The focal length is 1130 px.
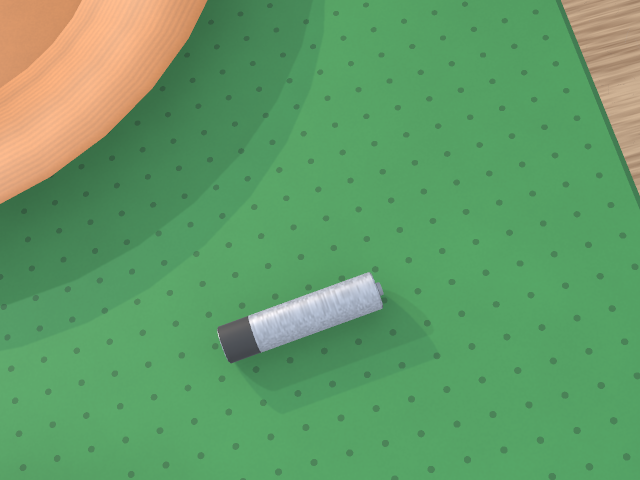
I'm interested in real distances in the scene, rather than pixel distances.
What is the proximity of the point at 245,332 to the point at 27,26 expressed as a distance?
13.2cm

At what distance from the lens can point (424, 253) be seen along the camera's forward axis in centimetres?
31.1

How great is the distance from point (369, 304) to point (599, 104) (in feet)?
0.30

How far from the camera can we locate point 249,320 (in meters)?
0.30

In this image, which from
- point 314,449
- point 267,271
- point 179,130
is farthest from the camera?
point 179,130

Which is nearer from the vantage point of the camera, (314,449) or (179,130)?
(314,449)

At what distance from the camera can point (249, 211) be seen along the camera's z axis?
324mm

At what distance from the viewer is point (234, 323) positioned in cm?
30.1

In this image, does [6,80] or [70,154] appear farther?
[6,80]

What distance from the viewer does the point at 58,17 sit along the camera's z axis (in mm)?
357

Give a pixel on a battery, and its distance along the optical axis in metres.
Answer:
(300,317), 0.298 metres

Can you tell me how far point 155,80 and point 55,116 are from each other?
3.2 centimetres

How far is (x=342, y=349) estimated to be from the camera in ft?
0.99

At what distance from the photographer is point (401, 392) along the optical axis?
296 millimetres

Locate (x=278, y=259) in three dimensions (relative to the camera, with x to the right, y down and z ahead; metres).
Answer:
(-0.012, 0.005, 0.317)

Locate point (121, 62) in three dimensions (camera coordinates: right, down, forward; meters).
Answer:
(-0.059, -0.053, 0.334)

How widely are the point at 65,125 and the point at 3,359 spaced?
6.9 cm

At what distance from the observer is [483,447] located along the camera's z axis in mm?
288
